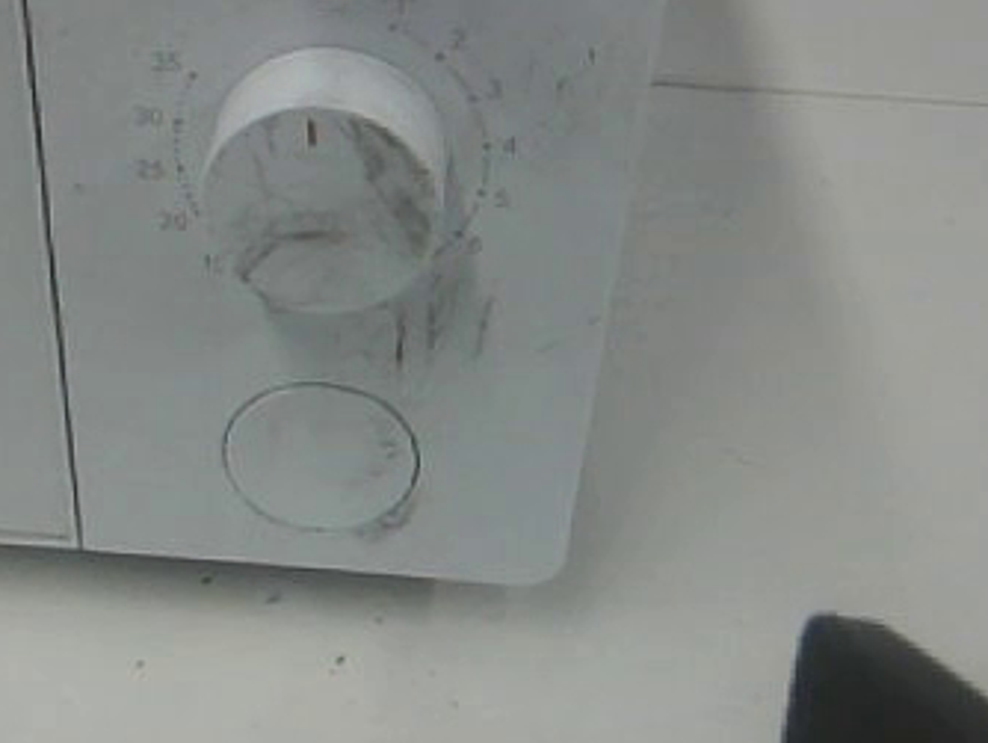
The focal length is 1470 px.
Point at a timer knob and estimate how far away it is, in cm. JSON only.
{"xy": [326, 173], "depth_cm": 21.2}
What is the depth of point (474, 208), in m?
0.234
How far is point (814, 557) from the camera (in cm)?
31.8
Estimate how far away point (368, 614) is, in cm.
30.0
